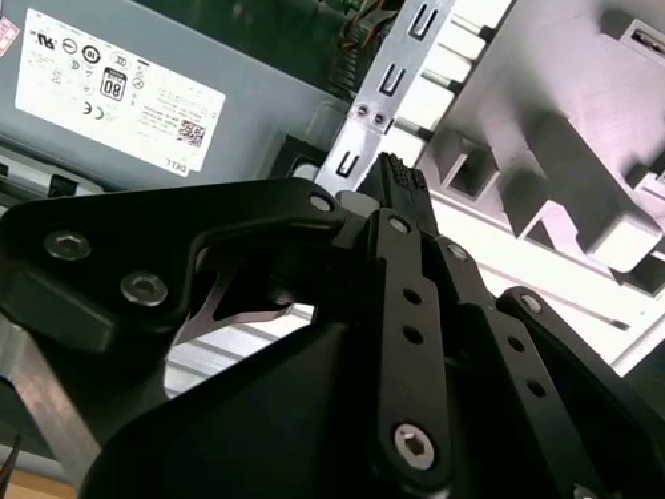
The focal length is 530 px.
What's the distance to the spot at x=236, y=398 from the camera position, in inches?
2.7 inches.

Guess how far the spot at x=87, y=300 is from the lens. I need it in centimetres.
7.2 centimetres.

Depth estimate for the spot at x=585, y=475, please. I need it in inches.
2.7 inches.

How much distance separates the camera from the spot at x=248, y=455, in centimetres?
6.3 centimetres.

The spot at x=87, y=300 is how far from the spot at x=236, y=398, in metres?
0.024 metres.

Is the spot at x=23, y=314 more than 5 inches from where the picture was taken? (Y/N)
N.

